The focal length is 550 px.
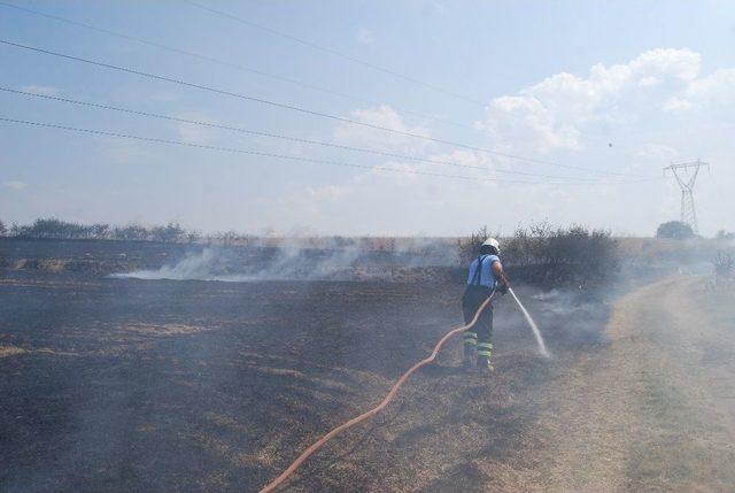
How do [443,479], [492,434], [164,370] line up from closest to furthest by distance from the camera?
[443,479]
[492,434]
[164,370]

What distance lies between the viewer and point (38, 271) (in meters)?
27.3

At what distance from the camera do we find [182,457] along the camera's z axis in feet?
16.1

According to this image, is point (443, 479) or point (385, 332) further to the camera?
point (385, 332)

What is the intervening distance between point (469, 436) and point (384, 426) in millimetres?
919

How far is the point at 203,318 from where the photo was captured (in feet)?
43.8

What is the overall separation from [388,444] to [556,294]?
16379 millimetres

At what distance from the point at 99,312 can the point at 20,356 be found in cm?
577

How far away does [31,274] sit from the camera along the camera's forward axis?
85.1 feet

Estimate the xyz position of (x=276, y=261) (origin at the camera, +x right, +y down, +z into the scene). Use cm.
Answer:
(-560, 91, 3384)

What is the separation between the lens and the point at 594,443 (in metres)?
5.71

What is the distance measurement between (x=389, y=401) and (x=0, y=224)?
5978 centimetres

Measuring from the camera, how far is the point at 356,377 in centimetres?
792

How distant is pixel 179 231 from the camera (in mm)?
55688

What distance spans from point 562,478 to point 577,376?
12.3 ft

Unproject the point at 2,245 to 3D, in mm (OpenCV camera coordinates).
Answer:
(-25854, -81, 39156)

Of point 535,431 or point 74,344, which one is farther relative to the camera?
point 74,344

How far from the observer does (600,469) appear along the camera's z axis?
5066 mm

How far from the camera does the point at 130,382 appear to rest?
7078 millimetres

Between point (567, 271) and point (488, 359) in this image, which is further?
point (567, 271)

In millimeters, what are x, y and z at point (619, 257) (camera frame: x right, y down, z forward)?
(12853, 586, 28156)

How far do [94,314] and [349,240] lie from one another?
41.0 metres

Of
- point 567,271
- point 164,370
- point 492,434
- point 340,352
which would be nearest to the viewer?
point 492,434
